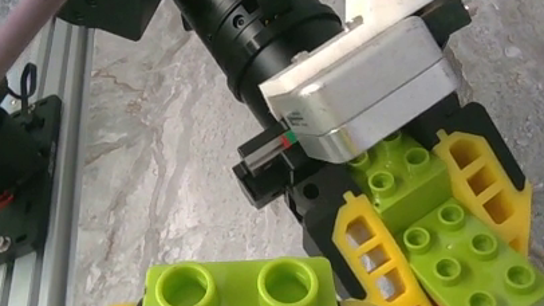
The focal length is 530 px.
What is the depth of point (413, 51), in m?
0.139
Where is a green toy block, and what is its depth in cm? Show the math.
Position in the image: (474, 274)
Edge pixels: (440, 305), (503, 241)
Size in the image = sqrt((503 - 440)^2 + (305 - 241)^2) = 90 px
Physical size ≈ 3.3 cm
Distance = focal length * physical size / size in the image = 530 * 3.3 / 90 = 19.4 cm
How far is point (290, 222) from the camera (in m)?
0.357
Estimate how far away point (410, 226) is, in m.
0.203
